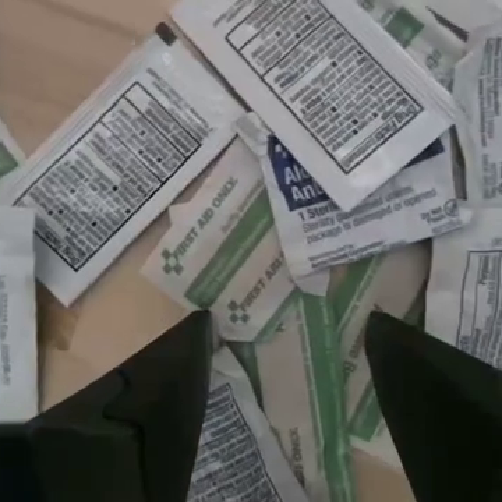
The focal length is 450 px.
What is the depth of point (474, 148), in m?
0.09
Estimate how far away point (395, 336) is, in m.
0.09
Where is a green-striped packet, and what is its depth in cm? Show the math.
Pixel: (297, 343)
Opposite edges: (276, 316), (352, 472)
Size in the image = √((352 - 276)² + (472 - 316)²) = 174 px
Actual size ≈ 3.7 cm
Distance from the camera = focal length × actual size / size in the image = 450 × 3.7 / 174 = 9.6 cm
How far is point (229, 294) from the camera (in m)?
0.09
